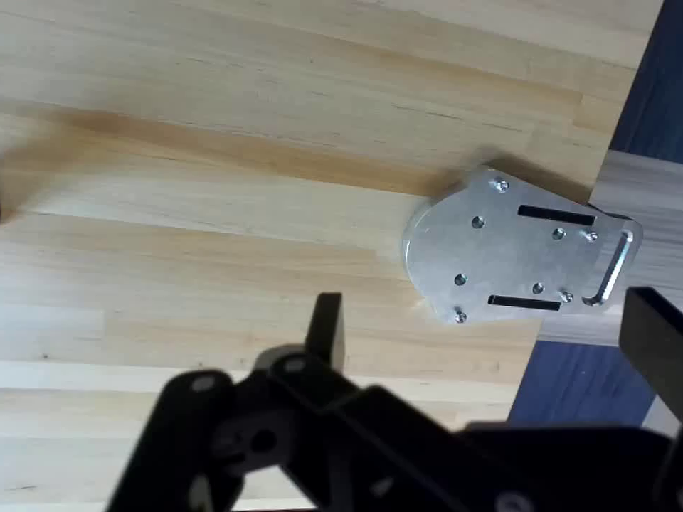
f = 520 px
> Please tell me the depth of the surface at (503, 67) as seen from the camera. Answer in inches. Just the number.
20.0
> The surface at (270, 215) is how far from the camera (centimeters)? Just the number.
53.9
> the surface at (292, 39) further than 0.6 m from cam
no
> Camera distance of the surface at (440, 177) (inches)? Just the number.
21.5
